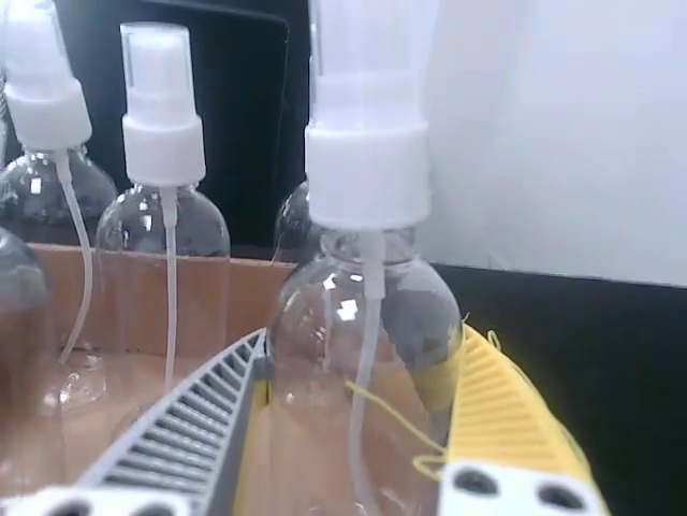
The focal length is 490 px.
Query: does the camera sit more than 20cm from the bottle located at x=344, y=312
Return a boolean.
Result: false
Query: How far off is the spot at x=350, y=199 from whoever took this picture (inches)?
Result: 3.4in
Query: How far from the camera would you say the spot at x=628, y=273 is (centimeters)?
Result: 88.0cm
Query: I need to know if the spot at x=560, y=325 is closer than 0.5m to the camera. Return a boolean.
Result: true
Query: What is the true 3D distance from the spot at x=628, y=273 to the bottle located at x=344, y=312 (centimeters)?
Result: 94.7cm
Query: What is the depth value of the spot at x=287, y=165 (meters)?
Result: 0.506m
